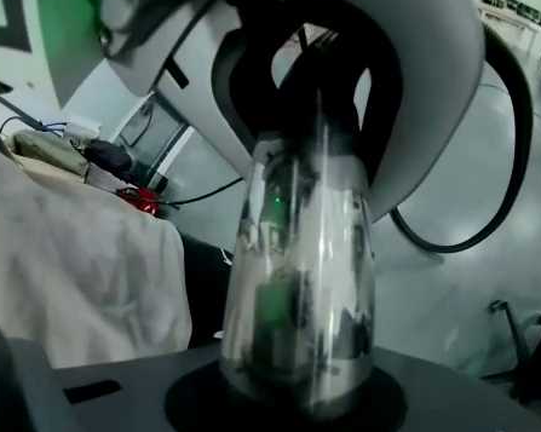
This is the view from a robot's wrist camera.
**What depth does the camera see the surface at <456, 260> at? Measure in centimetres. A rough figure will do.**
61

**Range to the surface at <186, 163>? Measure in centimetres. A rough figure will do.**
191

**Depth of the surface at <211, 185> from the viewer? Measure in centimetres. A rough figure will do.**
156

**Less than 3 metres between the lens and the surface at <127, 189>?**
Yes.

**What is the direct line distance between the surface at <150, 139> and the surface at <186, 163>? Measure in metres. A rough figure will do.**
0.62

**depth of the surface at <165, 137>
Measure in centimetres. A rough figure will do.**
203

